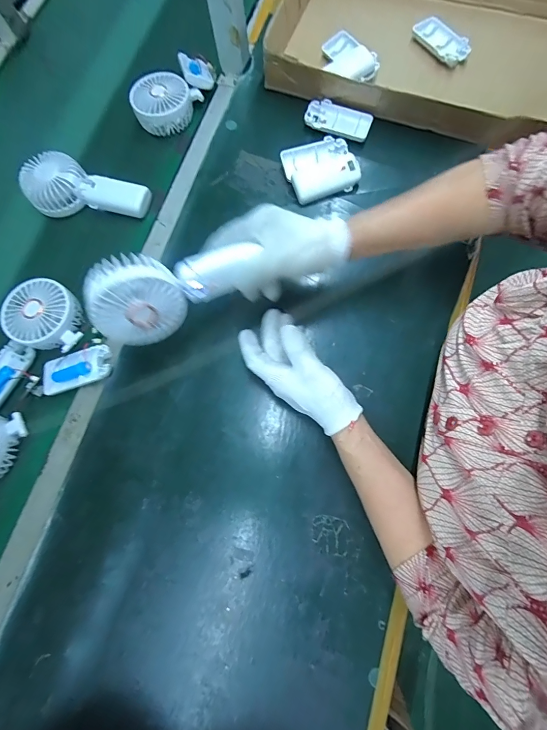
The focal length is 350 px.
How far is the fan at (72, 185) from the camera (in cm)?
49.4
